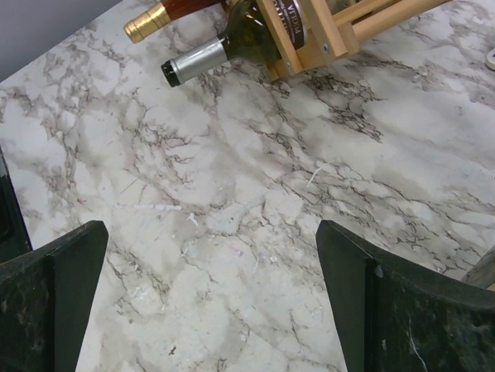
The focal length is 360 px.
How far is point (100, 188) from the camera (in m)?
0.443
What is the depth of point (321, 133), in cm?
39.0
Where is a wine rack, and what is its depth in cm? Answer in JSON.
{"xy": [338, 31], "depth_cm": 22.8}
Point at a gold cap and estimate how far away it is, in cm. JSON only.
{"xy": [154, 18], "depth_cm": 48.1}
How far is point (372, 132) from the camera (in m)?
0.374
